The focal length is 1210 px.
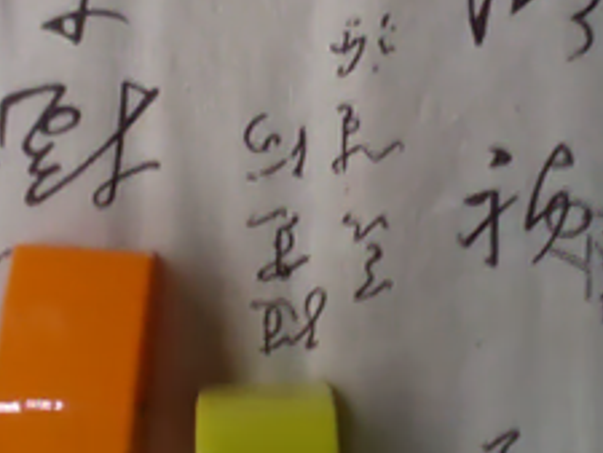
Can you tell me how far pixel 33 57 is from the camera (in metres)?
0.287

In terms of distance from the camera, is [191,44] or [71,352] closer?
[71,352]

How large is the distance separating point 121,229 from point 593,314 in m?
0.116

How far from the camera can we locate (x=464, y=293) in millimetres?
294

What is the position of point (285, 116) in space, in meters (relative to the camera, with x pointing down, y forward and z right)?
(-0.027, 0.291, -0.004)

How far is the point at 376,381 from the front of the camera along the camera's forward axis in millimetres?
292

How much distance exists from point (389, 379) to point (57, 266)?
84 mm

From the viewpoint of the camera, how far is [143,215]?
28.9 cm

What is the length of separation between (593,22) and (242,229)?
3.92 inches

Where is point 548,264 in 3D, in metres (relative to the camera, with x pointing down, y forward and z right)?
(0.009, 0.295, 0.060)

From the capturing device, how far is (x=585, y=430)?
0.296m

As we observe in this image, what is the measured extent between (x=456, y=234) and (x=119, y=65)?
91 millimetres

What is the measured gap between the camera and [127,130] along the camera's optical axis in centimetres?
28.9

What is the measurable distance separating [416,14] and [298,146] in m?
0.043

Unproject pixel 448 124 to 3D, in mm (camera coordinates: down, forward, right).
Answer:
(-25, 293, 36)

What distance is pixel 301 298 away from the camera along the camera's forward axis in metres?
0.291

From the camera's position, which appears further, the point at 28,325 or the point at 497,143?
the point at 497,143

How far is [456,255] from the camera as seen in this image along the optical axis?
11.55 inches

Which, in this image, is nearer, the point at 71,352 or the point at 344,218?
the point at 71,352

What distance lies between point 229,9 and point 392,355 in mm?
92

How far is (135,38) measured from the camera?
288mm
